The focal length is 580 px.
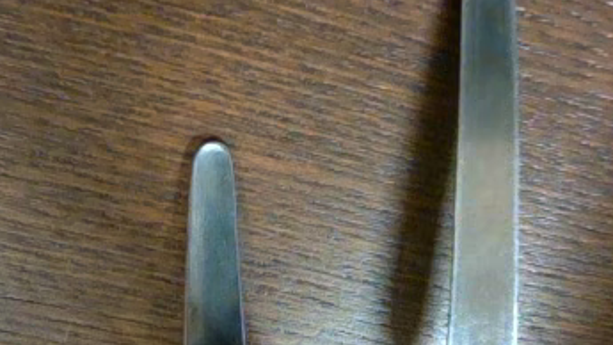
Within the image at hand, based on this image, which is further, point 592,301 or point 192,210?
point 592,301

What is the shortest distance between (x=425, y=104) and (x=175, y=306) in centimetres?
4.8

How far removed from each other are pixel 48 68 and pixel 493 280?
0.069m

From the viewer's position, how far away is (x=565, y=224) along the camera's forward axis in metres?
0.096

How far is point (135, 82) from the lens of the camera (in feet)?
0.252

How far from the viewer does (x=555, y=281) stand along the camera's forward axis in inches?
3.88

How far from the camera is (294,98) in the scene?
8.2 cm

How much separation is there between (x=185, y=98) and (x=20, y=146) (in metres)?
0.024

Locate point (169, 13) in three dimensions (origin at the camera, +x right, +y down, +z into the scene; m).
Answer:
(-0.018, -0.021, 0.075)

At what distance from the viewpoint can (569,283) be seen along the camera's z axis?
0.099 meters

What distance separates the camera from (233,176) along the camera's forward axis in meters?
0.081

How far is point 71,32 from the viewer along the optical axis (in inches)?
2.89

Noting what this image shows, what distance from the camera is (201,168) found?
79mm

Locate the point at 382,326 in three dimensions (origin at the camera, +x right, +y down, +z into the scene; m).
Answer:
(0.012, 0.025, 0.094)

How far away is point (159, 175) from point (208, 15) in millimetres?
23

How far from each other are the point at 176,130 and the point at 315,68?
0.021 meters

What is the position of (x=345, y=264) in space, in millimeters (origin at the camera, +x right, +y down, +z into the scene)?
(6, 14, 90)

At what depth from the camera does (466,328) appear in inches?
3.41
